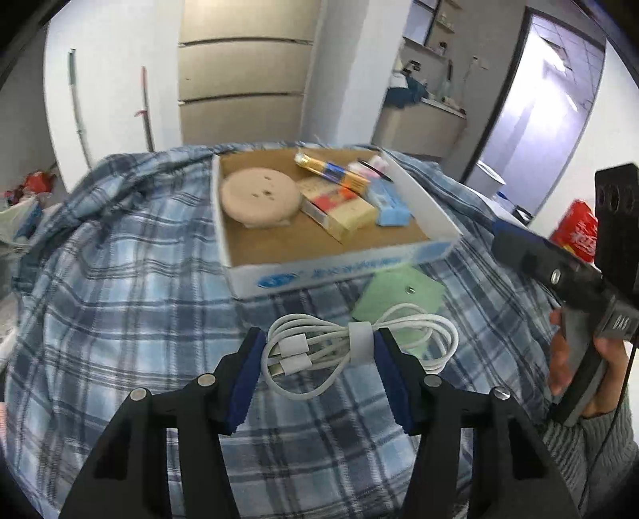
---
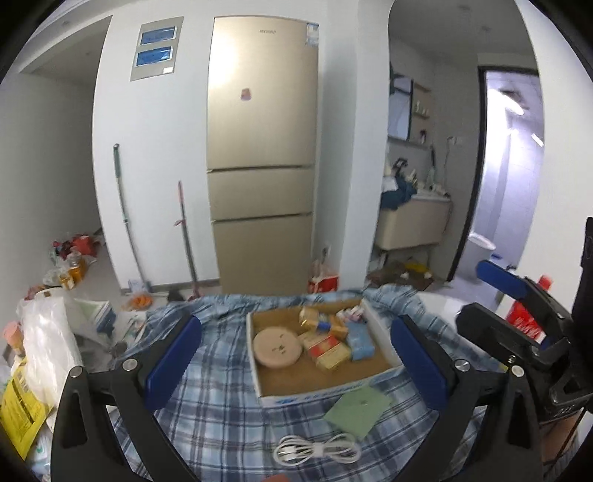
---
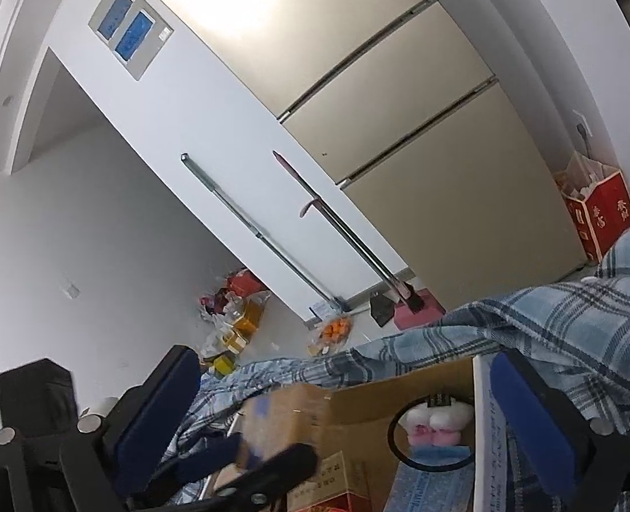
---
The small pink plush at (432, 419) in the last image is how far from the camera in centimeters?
Approximately 16.8 centimeters.
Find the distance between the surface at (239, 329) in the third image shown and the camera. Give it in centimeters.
About 275.9 centimeters.
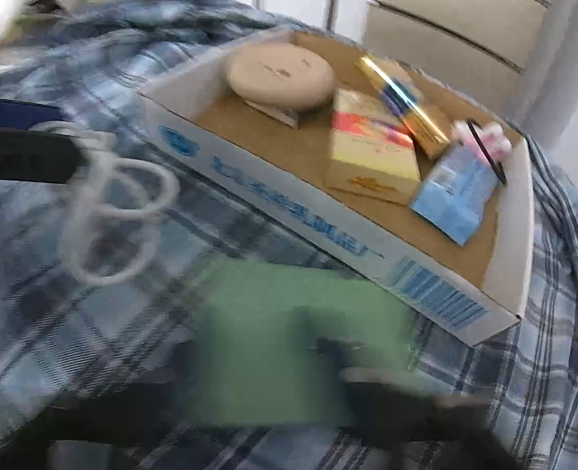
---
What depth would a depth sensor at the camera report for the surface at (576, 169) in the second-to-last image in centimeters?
It's roughly 93.8 centimeters from the lens.
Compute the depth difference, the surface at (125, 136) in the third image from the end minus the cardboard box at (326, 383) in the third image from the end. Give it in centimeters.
The surface at (125, 136) in the third image from the end is farther by 76.2 centimeters.
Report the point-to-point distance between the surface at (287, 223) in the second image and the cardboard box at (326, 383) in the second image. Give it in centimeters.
Roughly 93.8 centimeters in a straight line.
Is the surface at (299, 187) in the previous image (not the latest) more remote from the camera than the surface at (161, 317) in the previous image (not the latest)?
No
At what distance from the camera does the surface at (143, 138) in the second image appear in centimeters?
Around 115.4 centimeters.
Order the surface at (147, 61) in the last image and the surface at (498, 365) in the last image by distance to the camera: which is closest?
That's the surface at (498, 365) in the last image.
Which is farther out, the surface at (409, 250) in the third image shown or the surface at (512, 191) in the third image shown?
The surface at (409, 250) in the third image shown is the more distant one.
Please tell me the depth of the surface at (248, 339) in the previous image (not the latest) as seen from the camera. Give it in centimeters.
Looks like 272.1 centimeters.
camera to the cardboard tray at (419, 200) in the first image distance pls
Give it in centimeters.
Looks like 29.2 centimeters.
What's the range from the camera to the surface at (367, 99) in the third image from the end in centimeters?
Somewhere near 107.1 centimeters.
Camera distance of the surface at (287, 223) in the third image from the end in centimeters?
I'd say 119.0 centimeters.
